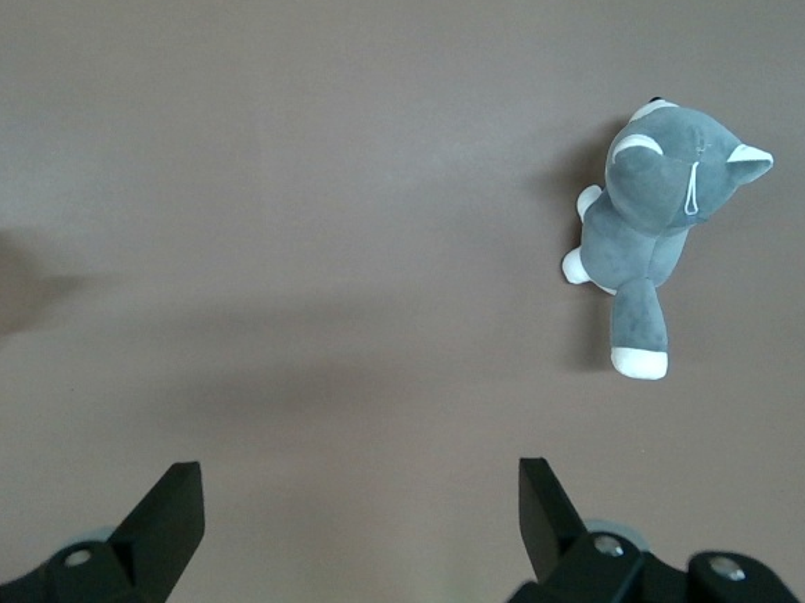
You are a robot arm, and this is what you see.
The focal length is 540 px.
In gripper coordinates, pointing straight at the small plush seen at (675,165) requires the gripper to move up.
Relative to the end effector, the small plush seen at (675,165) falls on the right.
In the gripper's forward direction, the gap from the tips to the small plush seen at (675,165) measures 31cm.
